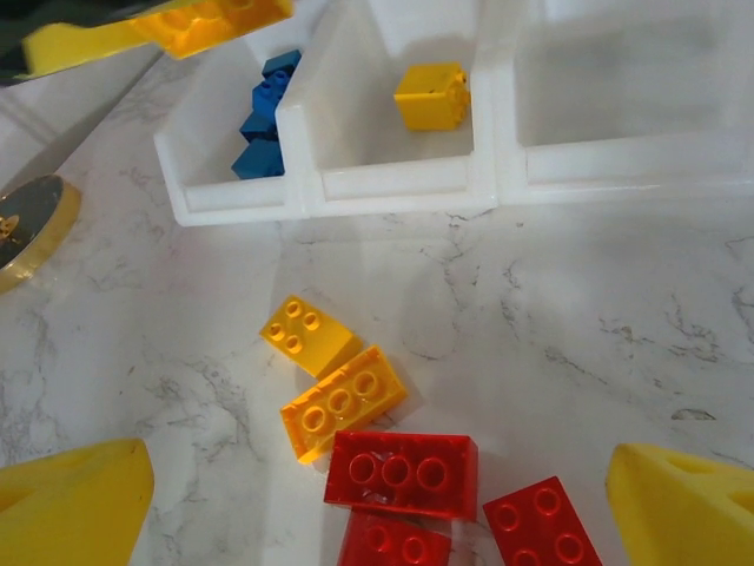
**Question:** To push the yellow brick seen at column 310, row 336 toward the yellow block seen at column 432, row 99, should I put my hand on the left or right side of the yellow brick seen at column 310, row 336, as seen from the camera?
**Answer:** left

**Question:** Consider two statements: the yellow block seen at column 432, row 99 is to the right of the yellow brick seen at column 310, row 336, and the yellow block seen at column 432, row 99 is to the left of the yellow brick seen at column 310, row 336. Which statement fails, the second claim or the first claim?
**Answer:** the second claim

